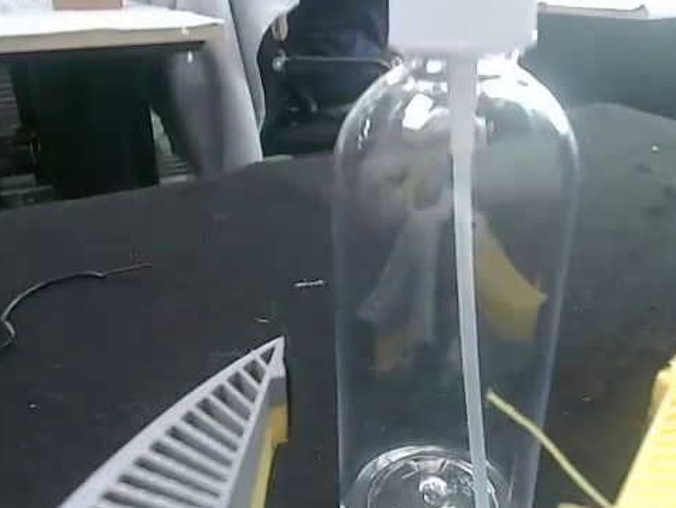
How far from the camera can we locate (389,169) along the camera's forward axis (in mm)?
103

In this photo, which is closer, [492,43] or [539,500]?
[492,43]

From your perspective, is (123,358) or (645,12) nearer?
(123,358)

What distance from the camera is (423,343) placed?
0.111 meters

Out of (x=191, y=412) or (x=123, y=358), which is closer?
(x=191, y=412)

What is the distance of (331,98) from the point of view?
2066 mm

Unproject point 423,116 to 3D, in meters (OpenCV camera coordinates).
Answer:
(0.013, -0.021, 0.099)

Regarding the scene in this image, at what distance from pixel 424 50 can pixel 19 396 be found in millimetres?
163

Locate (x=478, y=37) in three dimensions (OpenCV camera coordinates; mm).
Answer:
(20, -31, 92)

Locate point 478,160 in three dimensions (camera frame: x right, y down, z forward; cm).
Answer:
(2.2, -1.4, 9.8)

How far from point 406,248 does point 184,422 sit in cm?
4.4

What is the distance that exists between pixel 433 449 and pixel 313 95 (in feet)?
6.630

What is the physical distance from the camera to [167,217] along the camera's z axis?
320mm

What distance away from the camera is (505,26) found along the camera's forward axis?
91mm

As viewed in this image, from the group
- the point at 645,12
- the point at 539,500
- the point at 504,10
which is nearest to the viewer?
the point at 504,10

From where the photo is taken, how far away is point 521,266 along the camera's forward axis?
10.6 centimetres

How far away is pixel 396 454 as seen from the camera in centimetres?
12.2

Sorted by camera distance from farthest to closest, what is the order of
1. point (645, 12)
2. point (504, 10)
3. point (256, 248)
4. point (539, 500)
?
point (645, 12)
point (256, 248)
point (539, 500)
point (504, 10)

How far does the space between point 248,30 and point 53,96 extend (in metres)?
0.559

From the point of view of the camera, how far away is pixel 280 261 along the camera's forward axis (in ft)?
0.907

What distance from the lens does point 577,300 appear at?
0.824ft

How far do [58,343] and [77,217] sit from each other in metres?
0.114

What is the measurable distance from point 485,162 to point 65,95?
4.619 ft
